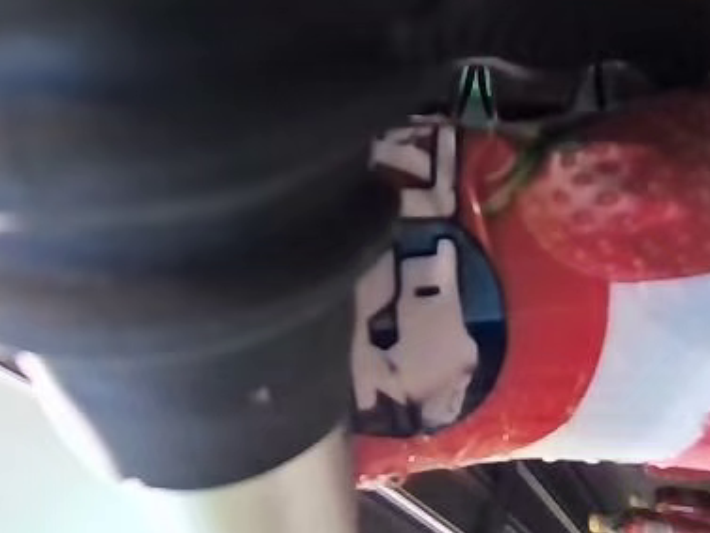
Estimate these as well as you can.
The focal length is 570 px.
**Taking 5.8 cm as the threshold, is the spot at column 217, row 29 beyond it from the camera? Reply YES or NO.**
YES.

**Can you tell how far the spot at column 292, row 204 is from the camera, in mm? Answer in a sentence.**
The spot at column 292, row 204 has a depth from the camera of 127 mm.

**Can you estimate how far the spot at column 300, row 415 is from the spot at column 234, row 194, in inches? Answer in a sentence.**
The real-world distance between the spot at column 234, row 194 and the spot at column 300, row 415 is approximately 2.5 in.

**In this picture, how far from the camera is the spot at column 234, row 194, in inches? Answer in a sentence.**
The camera is separated from the spot at column 234, row 194 by 4.6 in.

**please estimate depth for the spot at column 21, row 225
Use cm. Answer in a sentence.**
The spot at column 21, row 225 appears at a camera distance of 11.9 cm.

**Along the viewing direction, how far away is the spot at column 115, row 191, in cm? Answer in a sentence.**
The spot at column 115, row 191 sits 11.2 cm from the camera.

